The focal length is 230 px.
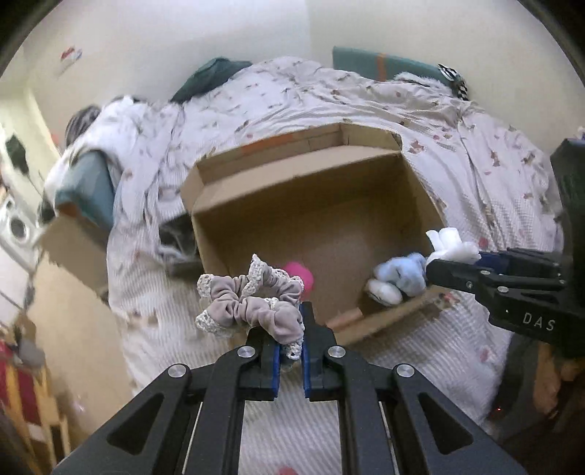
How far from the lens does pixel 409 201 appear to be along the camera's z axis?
28.4 centimetres

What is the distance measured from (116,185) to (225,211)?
0.54 m

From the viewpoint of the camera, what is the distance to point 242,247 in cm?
32.8

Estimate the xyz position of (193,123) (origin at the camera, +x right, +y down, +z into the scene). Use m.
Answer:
(-0.432, -0.560, 0.831)

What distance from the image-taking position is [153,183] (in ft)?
1.70

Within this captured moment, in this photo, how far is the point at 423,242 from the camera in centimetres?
28.4

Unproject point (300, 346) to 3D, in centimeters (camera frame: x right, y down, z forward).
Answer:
(0.4, 4.1, 8.8)

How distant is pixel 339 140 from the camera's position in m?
0.41

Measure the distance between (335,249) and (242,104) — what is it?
940mm

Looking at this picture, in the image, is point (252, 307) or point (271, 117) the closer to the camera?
point (252, 307)

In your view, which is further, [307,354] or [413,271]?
[413,271]

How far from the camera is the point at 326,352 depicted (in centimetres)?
7.7

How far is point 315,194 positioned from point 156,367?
1.164ft

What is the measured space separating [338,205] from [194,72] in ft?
4.77

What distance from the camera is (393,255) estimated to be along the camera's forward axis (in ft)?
1.06

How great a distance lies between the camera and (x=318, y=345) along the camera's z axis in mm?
84

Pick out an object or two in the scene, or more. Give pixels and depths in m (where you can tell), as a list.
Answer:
- mauve lace-trimmed scrunchie (252, 296)
- open cardboard box (293, 175): 0.244 m
- white rolled cloth (452, 243): 0.150 m
- pink soft toy (302, 272)
- white patterned quilt (457, 146): 0.478 m

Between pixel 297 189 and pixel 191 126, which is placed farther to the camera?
pixel 191 126
